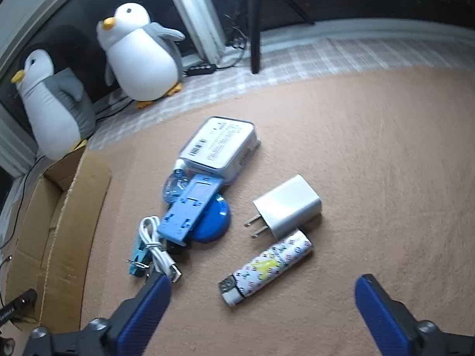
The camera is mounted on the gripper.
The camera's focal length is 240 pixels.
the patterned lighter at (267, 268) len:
8 cm
